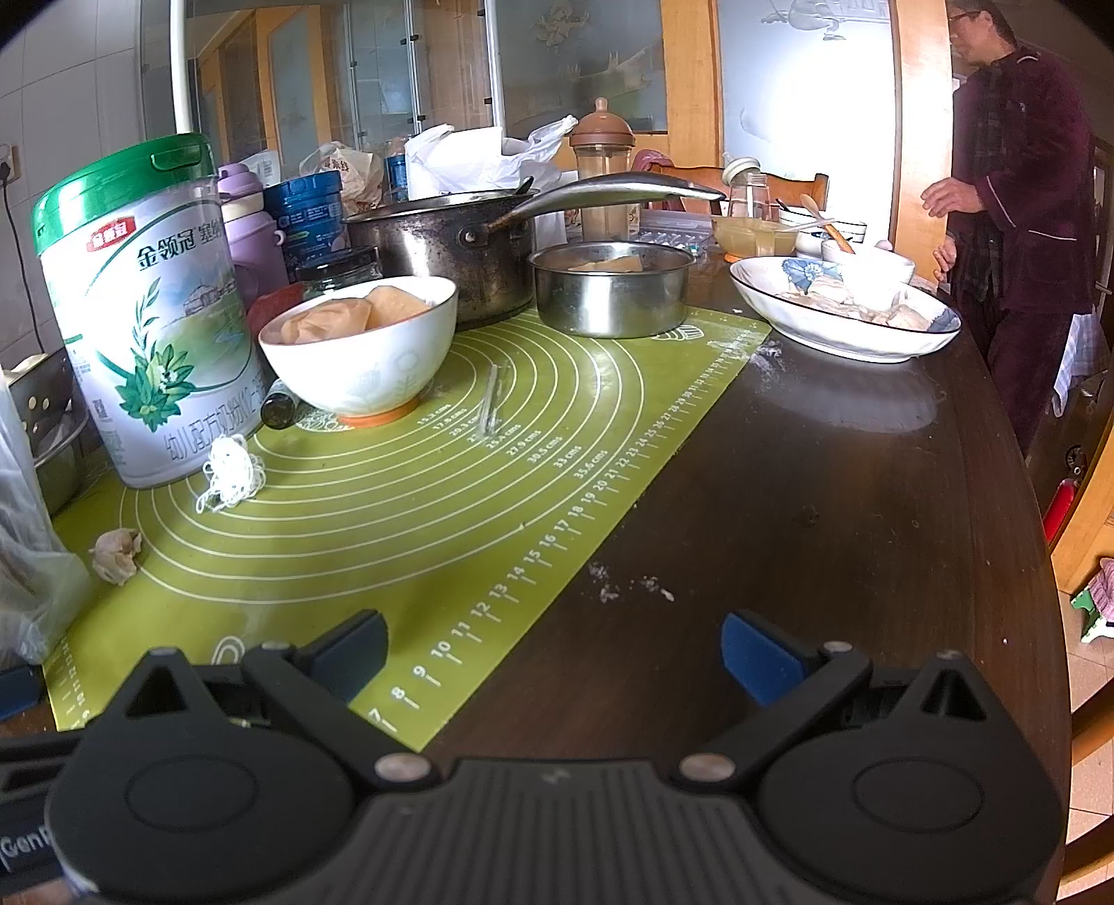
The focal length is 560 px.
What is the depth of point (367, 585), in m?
0.215
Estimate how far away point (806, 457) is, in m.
0.278
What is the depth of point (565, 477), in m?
0.273
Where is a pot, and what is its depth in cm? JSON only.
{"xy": [597, 303], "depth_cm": 39.9}
